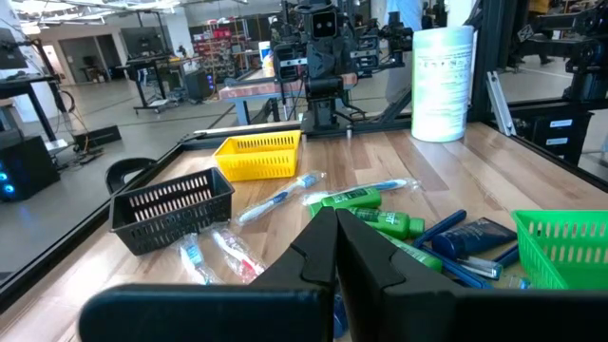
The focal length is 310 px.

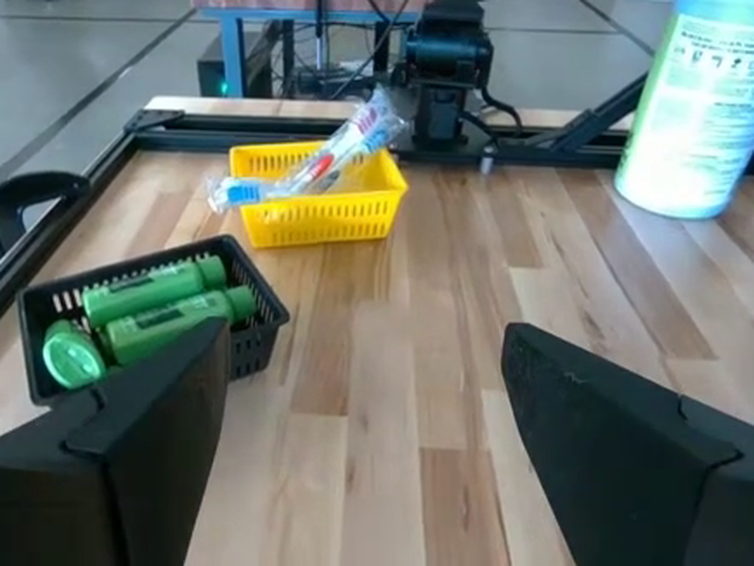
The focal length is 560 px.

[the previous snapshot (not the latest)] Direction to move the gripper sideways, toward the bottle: right.
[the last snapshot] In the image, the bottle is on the left.
